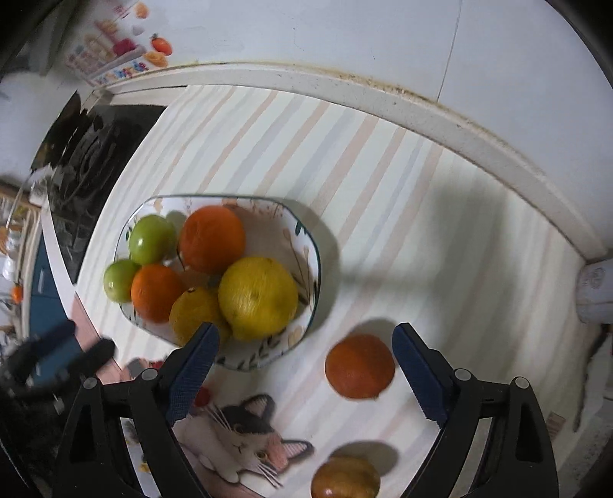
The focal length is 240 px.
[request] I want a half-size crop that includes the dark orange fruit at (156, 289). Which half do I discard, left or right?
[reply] Right
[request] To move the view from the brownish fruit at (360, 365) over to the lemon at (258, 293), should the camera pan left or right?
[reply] Left
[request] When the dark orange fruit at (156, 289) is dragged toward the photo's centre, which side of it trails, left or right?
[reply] Left
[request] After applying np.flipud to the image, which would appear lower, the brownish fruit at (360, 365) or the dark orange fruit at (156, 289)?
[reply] The dark orange fruit
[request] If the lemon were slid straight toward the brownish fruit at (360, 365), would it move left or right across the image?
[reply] Right
